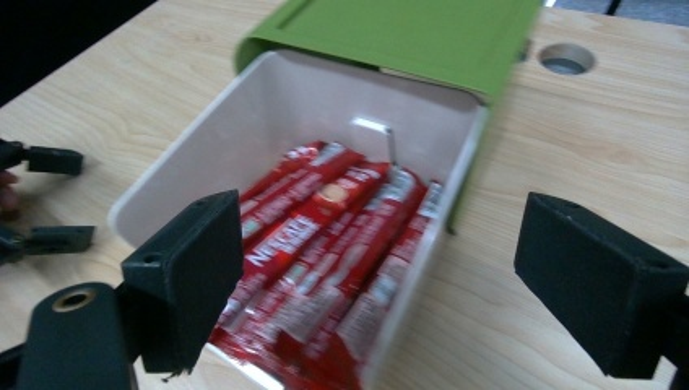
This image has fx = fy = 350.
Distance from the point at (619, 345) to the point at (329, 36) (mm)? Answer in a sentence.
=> As the crow flies, the point at (329, 36) to the point at (619, 345) is 180 mm.
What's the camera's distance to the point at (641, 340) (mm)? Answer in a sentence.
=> From the lens, the point at (641, 340) is about 61 mm away.
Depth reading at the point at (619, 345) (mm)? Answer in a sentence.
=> From the viewpoint of this photo, the point at (619, 345) is 62 mm away.
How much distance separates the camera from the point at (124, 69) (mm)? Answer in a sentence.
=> The camera sees the point at (124, 69) at a depth of 436 mm.
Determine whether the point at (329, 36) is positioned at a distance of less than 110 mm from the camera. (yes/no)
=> No.
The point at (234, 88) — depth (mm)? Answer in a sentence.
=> In camera coordinates, the point at (234, 88) has a depth of 195 mm.
